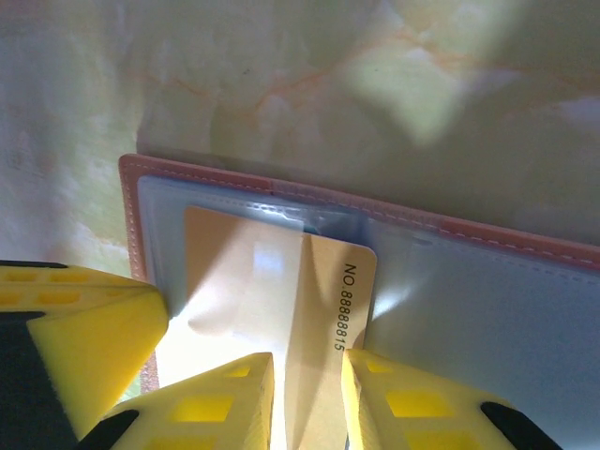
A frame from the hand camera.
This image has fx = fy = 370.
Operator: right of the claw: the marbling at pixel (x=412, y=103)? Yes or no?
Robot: yes
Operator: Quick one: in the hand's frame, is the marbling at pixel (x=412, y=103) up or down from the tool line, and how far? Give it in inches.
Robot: up 2.5 inches
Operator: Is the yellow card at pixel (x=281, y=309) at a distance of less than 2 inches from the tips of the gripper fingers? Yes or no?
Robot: yes
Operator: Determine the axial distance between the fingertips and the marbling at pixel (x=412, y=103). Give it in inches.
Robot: approx. 0.4 inches
